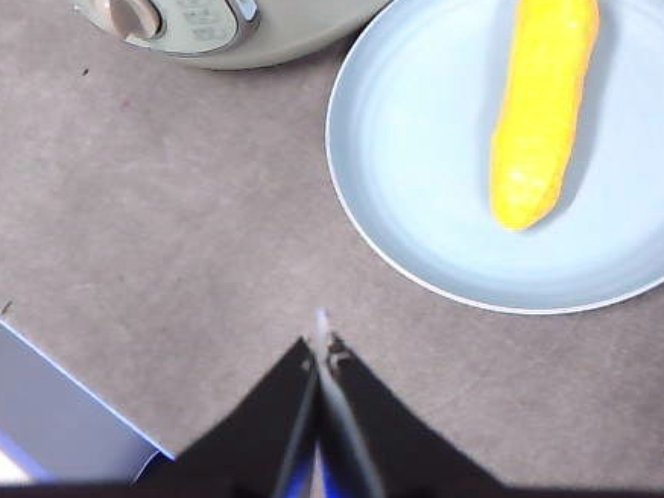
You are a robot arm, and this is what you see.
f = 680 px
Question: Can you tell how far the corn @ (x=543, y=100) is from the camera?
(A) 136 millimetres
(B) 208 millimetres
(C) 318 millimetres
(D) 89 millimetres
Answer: (C)

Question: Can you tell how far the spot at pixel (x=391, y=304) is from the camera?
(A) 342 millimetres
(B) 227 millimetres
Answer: (A)

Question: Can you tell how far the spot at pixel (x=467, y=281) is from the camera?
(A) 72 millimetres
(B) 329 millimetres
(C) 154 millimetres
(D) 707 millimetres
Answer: (B)

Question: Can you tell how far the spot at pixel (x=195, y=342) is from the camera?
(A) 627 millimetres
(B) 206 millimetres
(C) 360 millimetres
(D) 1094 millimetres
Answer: (C)

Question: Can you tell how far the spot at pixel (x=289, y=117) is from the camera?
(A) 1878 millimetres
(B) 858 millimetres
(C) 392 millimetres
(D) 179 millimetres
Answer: (C)

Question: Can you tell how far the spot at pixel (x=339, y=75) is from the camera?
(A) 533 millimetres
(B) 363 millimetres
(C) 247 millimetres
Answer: (B)

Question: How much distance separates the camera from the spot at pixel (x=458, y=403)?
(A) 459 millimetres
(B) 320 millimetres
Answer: (B)

